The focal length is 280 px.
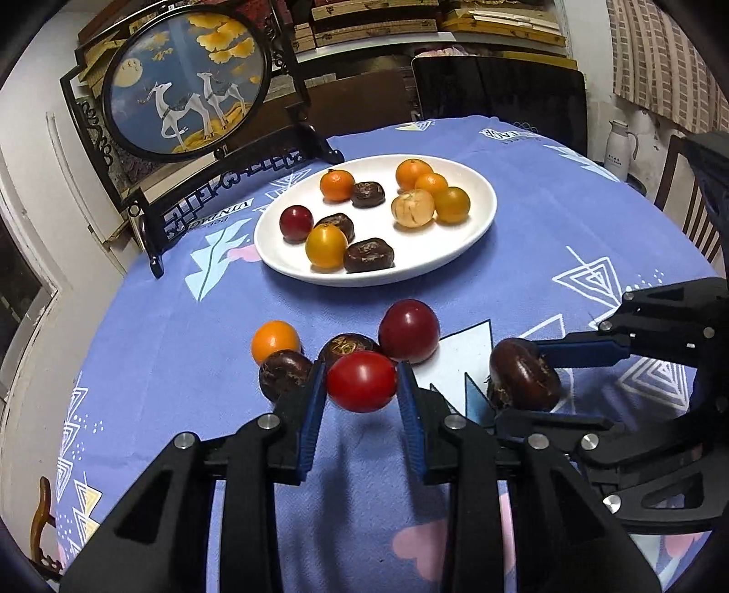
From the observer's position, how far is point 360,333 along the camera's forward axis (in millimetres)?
206

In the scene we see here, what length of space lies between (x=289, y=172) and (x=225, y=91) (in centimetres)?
21.5

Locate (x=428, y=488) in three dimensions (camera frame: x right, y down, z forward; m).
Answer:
(0.036, 0.101, 0.122)

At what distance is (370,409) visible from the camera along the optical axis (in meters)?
0.113

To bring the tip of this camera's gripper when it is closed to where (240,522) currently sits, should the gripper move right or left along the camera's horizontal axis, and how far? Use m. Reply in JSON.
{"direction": "left", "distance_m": 0.025}

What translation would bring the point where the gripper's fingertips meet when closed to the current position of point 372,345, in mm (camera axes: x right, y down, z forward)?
(7, -6, 44)

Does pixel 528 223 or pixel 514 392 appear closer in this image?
pixel 514 392

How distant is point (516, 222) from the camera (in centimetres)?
25.5

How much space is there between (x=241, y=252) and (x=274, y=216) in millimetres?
62

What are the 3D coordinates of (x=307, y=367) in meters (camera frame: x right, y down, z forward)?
(-0.031, 0.039, 0.157)

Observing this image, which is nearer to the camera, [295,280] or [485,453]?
[485,453]

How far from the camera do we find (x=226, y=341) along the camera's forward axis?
22.8cm

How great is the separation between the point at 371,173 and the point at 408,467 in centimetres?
35.2

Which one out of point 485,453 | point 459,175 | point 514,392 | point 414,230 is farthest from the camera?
point 459,175

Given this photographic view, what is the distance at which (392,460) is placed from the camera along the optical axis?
13.8cm

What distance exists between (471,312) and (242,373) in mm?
182

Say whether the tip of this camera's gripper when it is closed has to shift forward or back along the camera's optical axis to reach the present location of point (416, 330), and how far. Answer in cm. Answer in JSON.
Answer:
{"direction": "forward", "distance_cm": 3.0}

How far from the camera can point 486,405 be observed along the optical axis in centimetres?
14.9

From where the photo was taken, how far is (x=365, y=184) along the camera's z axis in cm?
31.1

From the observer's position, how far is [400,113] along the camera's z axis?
101.0cm

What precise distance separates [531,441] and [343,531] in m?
0.113

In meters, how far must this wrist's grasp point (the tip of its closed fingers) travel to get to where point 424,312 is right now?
0.059

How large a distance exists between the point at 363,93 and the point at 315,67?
25.5 centimetres

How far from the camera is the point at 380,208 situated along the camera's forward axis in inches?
12.22

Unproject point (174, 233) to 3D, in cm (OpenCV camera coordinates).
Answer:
(-33.2, -11.9, 41.1)

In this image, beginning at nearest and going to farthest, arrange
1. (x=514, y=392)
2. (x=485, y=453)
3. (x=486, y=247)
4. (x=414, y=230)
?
(x=485, y=453) → (x=514, y=392) → (x=486, y=247) → (x=414, y=230)
